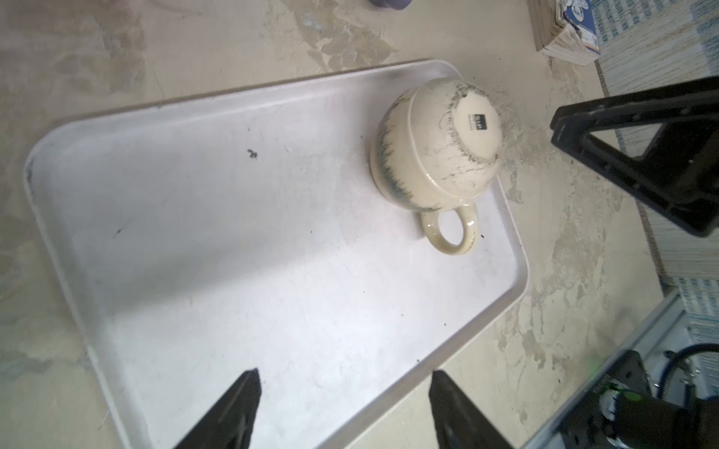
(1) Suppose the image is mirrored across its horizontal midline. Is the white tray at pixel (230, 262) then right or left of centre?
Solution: left
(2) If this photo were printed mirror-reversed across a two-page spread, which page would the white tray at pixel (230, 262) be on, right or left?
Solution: right
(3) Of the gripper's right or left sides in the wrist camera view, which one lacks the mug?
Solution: left
